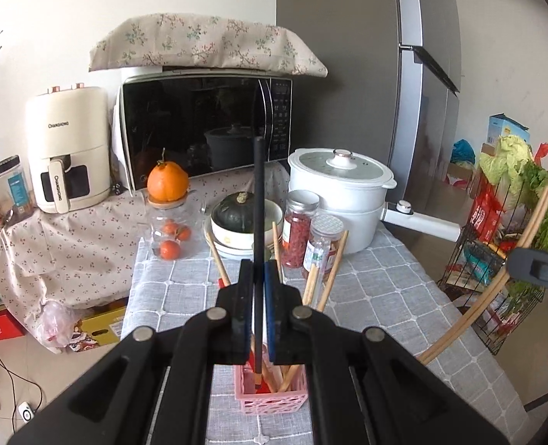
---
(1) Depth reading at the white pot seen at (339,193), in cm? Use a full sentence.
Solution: The estimated depth of the white pot seen at (339,193) from the camera is 41 cm.
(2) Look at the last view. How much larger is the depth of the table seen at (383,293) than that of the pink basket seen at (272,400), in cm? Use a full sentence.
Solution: Along the depth axis, the table seen at (383,293) lies beyond the pink basket seen at (272,400) by 22 cm.
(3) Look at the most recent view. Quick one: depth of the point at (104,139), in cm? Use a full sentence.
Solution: The distance between the lens and the point at (104,139) is 43 cm.
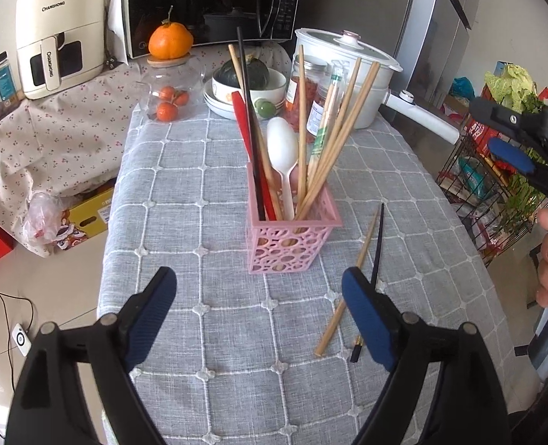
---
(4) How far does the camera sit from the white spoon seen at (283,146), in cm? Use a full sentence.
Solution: The camera sees the white spoon seen at (283,146) at a depth of 21 cm.
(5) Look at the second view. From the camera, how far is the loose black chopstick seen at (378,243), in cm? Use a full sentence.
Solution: The loose black chopstick seen at (378,243) appears at a camera distance of 31 cm.
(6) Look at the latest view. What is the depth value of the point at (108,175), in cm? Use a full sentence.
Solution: The range from the camera to the point at (108,175) is 48 cm.
